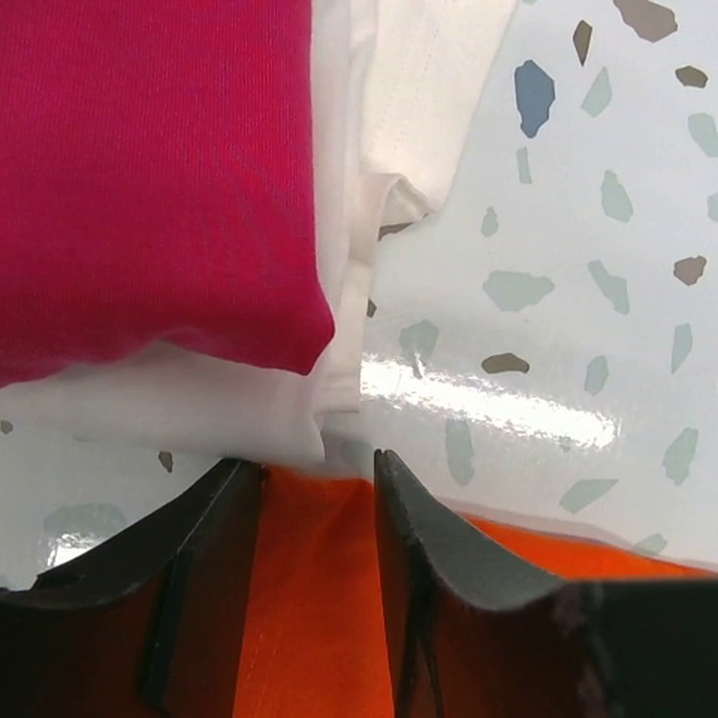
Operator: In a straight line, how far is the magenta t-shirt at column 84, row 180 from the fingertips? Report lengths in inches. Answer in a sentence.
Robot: The distance separating the magenta t-shirt at column 84, row 180 from the fingertips is 3.3 in.
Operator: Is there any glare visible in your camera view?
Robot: Yes, a bright streak of light reflects off the glossy surface.
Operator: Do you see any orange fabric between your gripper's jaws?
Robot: Yes, there is.
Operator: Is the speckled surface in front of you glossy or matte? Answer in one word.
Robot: Glossy
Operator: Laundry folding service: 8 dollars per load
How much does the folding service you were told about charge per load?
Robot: It charges 8 dollars per load.
